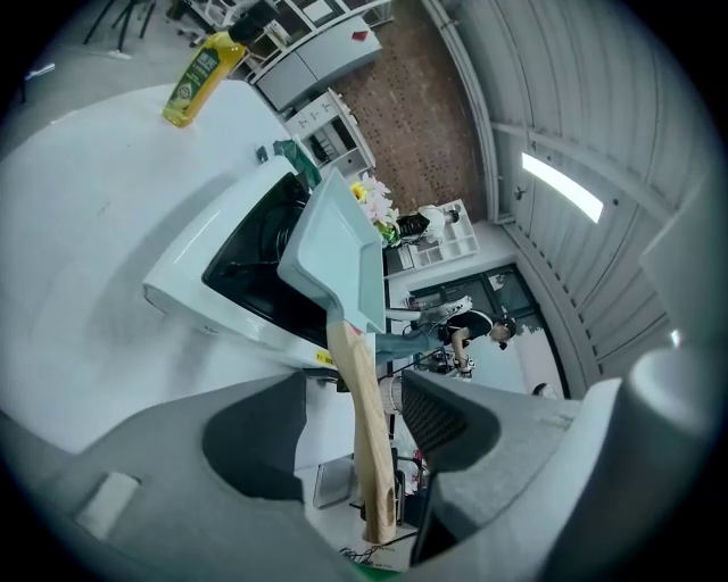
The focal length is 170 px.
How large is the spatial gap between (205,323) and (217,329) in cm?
1.2

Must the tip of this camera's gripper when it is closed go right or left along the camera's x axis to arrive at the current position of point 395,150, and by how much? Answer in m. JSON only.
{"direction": "right", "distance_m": 0.583}

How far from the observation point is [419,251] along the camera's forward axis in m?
3.144

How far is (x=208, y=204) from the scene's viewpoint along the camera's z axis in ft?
0.592

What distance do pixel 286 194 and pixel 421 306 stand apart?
3.344 m

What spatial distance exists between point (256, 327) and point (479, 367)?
3072 millimetres

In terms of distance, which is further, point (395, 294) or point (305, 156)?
point (395, 294)

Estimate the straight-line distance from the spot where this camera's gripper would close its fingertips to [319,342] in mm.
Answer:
105

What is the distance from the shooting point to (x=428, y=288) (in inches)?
131.32

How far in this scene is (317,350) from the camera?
19.4 centimetres

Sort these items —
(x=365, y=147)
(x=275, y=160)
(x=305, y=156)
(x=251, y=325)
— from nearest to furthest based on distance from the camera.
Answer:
1. (x=251, y=325)
2. (x=275, y=160)
3. (x=305, y=156)
4. (x=365, y=147)

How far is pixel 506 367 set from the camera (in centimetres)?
198.2

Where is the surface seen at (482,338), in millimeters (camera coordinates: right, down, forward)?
(2018, 813, 2417)

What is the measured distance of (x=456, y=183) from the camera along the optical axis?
2718mm

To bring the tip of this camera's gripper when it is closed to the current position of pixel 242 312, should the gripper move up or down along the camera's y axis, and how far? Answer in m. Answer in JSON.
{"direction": "up", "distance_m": 0.034}

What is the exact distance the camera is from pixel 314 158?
223.0 centimetres

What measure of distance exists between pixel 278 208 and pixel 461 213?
3.472 m

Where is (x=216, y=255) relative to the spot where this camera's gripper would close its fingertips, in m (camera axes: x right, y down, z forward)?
(-0.126, -0.081, 0.006)

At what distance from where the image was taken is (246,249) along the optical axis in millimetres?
144

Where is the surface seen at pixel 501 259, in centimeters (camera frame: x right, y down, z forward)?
(257.8, -53.5, 260.4)

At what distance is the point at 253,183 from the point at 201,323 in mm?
167

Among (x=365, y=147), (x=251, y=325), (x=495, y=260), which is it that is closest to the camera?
(x=251, y=325)

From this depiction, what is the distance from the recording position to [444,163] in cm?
245.9

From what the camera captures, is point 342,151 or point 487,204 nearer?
point 342,151

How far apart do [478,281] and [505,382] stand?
6.025 ft

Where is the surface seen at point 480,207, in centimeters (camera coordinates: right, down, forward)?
(257.2, -174.5, 302.5)

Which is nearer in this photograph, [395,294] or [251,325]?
[251,325]
